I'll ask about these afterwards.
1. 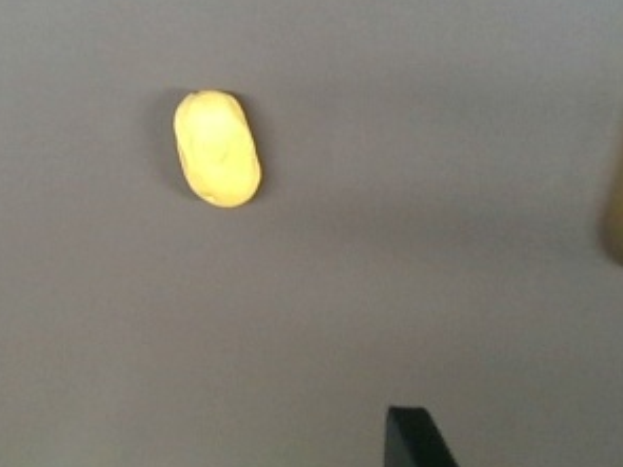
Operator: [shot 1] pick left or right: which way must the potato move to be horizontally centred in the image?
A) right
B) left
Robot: A)
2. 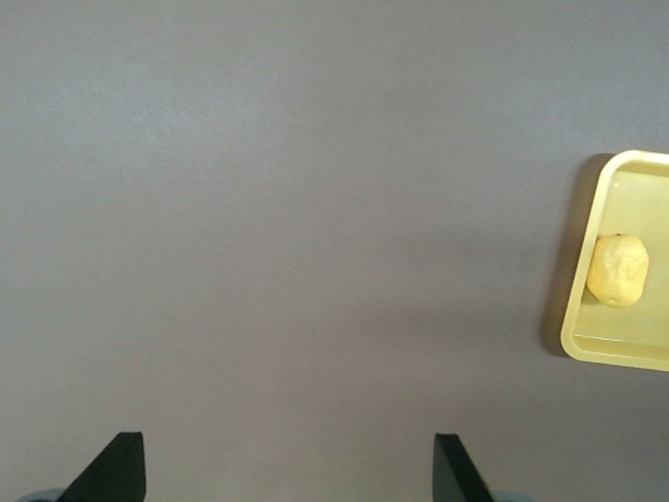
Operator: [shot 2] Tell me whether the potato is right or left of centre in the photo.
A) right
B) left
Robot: A)
